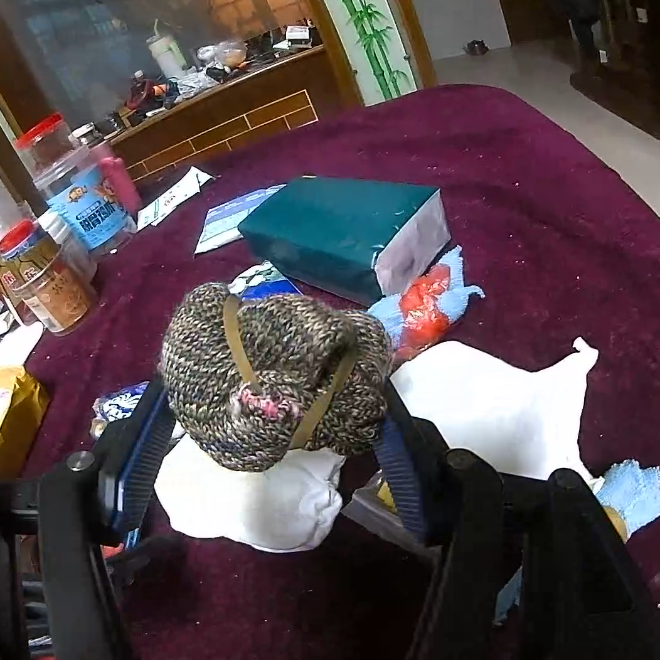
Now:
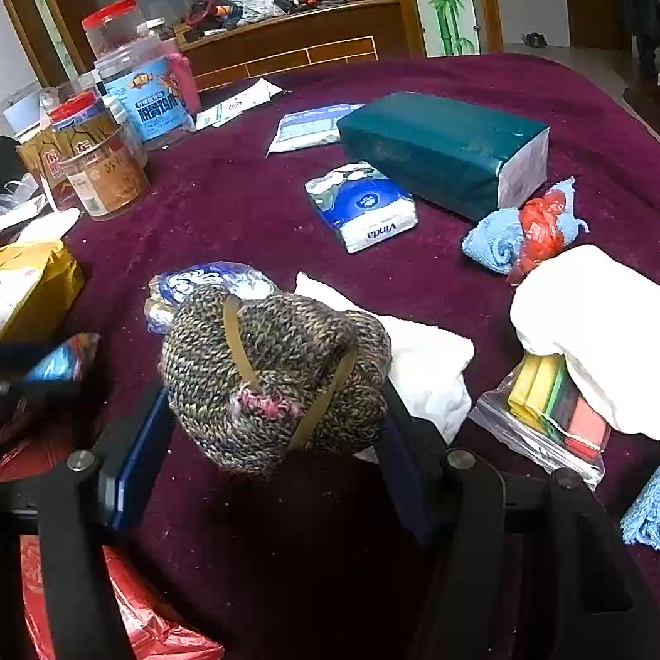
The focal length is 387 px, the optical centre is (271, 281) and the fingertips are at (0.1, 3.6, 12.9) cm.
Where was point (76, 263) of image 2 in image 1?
[39, 385]
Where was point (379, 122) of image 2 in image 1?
[273, 222]
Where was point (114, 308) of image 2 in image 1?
[71, 429]
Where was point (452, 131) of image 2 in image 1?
[333, 224]
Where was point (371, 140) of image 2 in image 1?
[267, 242]
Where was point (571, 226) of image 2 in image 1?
[455, 302]
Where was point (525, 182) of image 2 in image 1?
[417, 254]
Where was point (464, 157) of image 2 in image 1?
[342, 254]
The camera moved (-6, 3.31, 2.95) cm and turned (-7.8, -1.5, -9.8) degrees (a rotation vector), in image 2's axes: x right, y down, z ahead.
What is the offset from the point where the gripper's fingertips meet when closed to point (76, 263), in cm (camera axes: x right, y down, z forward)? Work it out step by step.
Same point in image 1: (39, 385)
Lens distortion: too large to triangulate
Depth ~ 30.2 cm
Right of the camera ~ -16.8 cm
Down from the camera ~ -1.5 cm
From the fingertips = (right, down, depth) - fingertips = (-16.8, -1.5, 30.2) - (0.1, 3.6, 12.9) = (-16.9, -5.1, 17.3) cm
Is that point where the fingertips would close? no
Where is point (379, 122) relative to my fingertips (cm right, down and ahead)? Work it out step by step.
Same point in image 1: (273, 222)
Lens distortion: too large to triangulate
Depth ~ 25.9 cm
Right of the camera ~ 7.9 cm
Down from the camera ~ -11.6 cm
From the fingertips = (right, down, depth) - fingertips = (7.9, -11.6, 25.9) - (0.1, 3.6, 12.9) = (7.8, -15.2, 13.0) cm
Is that point where the fingertips would close? no
